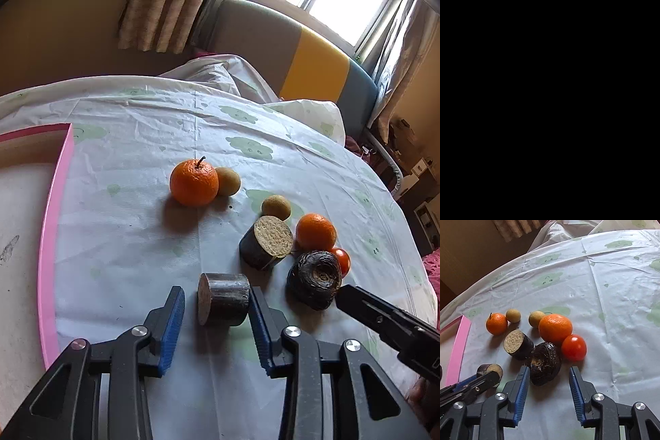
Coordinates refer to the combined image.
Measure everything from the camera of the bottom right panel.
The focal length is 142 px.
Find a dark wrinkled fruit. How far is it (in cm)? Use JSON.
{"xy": [546, 365], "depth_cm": 14.0}
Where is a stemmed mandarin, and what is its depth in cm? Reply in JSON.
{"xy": [496, 323], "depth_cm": 22.0}
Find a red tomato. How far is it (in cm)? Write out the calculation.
Location: (573, 347)
Edge pixels: (568, 360), (580, 336)
Size in pixels = √((580 - 568)² + (360 - 336)²) = 27 px
Actual size ≈ 2.8 cm
Depth = focal length × actual size / size in pixels = 142 × 2.8 / 27 = 14.7 cm
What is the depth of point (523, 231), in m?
0.796
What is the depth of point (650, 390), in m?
0.103
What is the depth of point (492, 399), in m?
0.073
